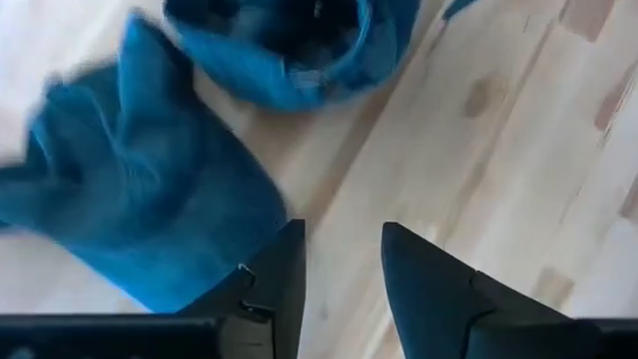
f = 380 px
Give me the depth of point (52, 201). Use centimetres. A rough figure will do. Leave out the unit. 23
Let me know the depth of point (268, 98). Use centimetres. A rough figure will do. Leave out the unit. 25
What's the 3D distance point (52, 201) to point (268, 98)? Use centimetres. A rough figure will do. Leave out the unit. 15
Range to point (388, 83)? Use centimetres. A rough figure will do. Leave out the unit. 31
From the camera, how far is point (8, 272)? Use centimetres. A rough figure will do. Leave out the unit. 28
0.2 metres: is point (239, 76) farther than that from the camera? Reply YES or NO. YES
